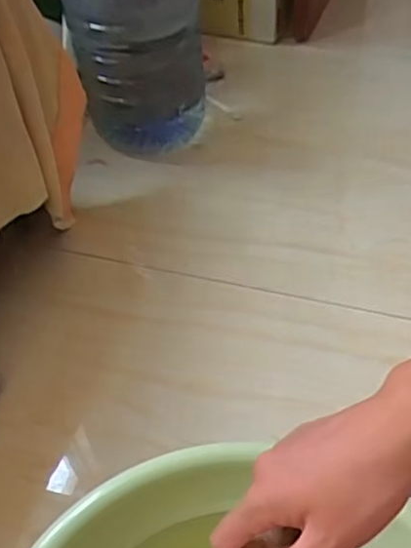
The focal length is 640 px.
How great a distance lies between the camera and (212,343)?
99.4 centimetres

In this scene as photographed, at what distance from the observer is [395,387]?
0.343 meters

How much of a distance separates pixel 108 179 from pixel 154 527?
86.8 centimetres

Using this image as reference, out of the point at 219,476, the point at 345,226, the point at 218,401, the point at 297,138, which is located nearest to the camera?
the point at 219,476

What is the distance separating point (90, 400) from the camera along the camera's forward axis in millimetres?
928

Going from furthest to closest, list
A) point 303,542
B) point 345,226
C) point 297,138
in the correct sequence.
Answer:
point 297,138 > point 345,226 > point 303,542

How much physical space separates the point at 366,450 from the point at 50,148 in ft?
2.936

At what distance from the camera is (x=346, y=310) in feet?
3.424

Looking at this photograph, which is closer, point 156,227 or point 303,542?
point 303,542

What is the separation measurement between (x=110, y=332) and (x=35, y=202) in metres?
0.240

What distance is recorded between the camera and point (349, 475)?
1.047 feet

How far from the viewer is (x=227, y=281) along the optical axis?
110.6cm

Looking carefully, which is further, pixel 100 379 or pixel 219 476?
pixel 100 379

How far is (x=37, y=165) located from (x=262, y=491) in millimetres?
845

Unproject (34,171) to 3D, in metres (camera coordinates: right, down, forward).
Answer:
(-0.269, -0.155, 1.079)

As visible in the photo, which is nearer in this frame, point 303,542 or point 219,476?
point 303,542

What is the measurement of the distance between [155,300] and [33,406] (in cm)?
26.6

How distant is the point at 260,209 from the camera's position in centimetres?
124.4

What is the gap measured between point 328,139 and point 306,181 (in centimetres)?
13.9

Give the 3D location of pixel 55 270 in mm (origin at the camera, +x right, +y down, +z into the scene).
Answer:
(-254, 0, 1121)

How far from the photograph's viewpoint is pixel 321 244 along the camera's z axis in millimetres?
1154

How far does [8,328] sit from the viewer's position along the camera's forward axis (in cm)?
103.0

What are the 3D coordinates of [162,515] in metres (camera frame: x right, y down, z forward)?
(-0.046, 0.255, 0.644)
